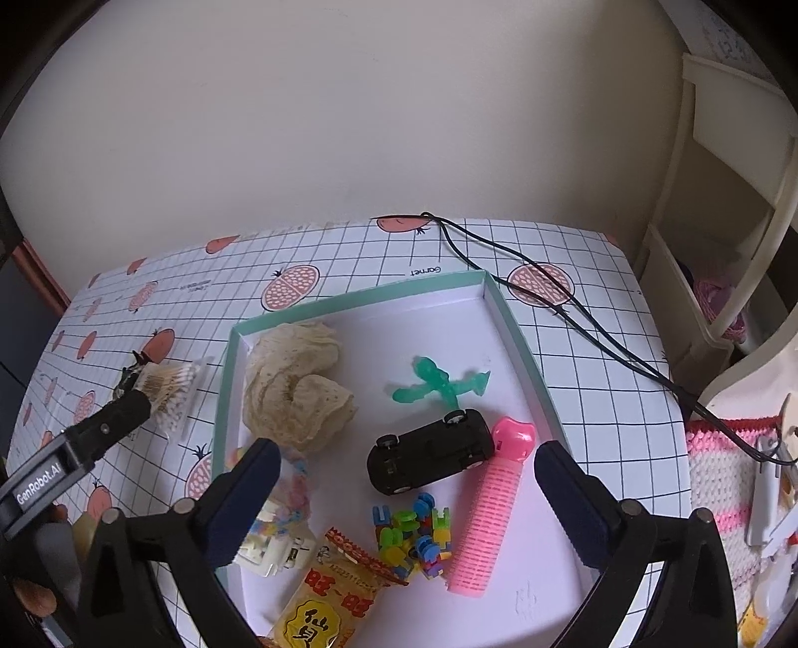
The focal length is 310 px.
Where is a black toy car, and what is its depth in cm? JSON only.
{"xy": [442, 448], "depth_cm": 16.4}
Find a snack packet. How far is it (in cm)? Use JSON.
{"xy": [344, 570], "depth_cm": 13.4}
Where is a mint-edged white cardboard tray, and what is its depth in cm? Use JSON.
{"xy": [455, 318], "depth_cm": 25.2}
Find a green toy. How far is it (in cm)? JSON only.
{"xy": [436, 379], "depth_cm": 21.0}
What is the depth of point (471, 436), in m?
0.17
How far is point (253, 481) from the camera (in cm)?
8.1
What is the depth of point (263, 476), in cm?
8.7
